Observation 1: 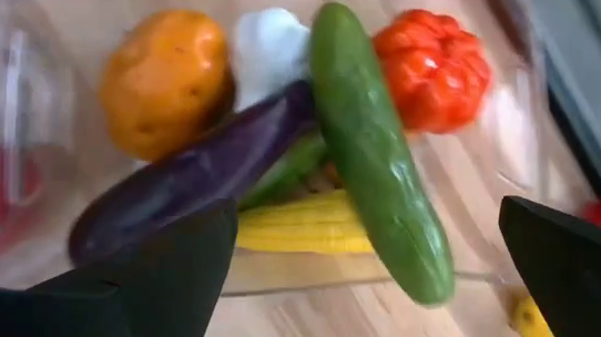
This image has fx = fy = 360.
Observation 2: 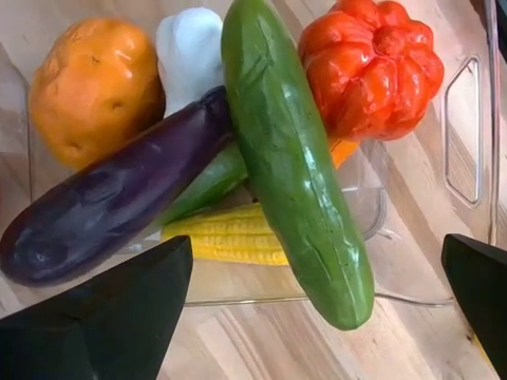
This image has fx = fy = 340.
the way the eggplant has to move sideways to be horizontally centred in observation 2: right.
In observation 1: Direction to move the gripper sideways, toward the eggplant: left.
